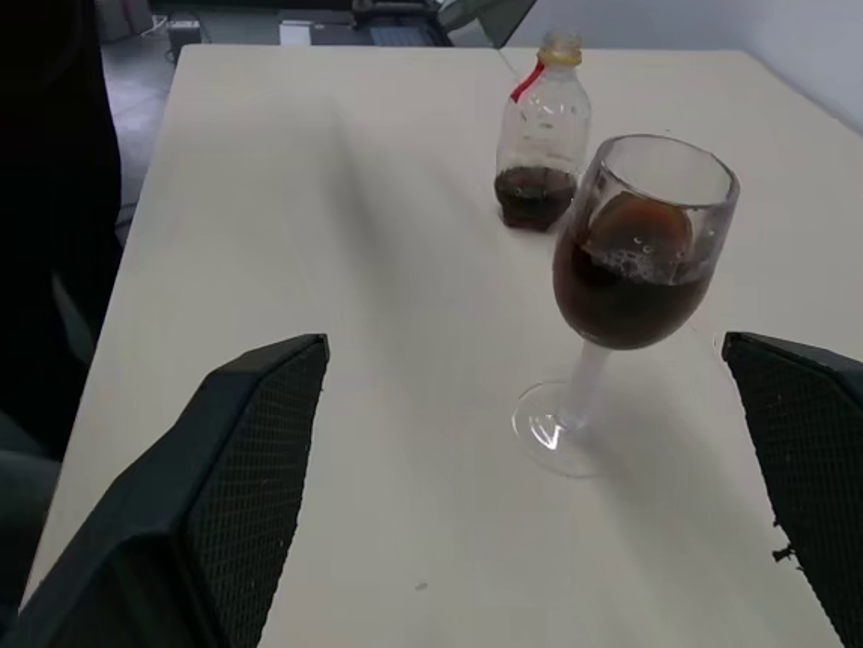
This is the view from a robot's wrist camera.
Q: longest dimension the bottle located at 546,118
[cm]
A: Approx. 15 centimeters
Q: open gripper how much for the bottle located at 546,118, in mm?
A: Approx. 66 millimeters
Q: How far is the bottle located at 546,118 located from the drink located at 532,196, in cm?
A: Approx. 6 centimeters
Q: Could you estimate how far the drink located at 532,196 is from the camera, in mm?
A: Approx. 470 millimeters
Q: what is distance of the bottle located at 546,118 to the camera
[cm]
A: Approx. 44 centimeters
